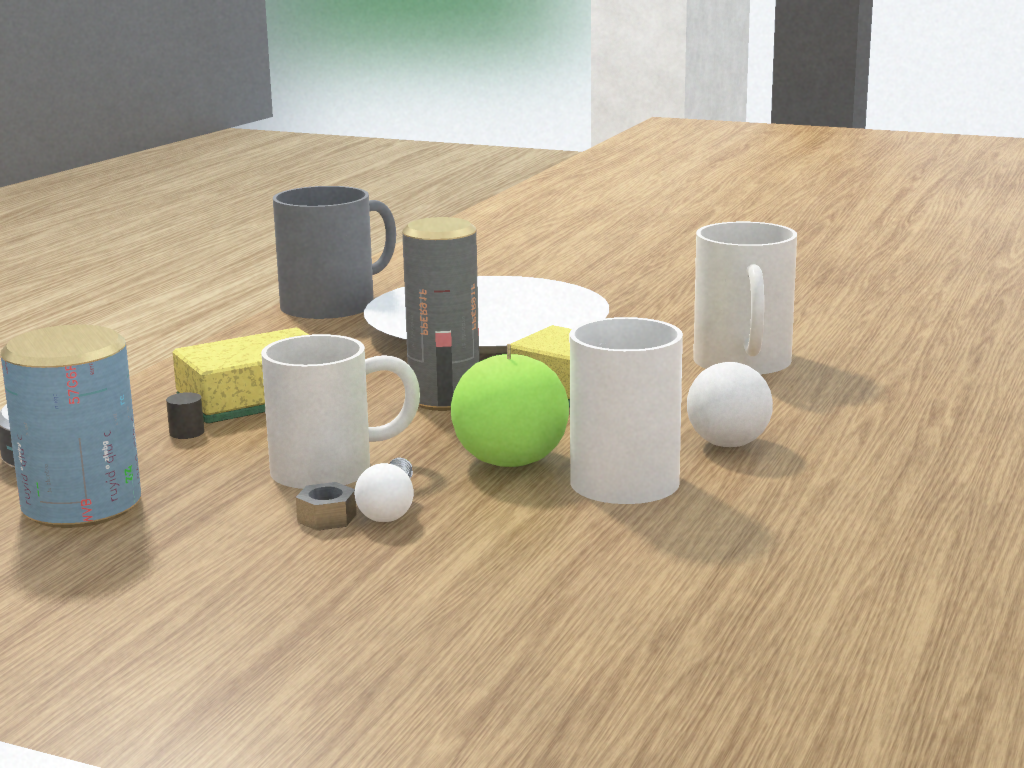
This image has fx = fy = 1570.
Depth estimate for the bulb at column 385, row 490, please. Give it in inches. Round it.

about 37 inches

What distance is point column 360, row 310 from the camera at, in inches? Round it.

about 55 inches

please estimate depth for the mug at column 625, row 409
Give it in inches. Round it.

about 38 inches

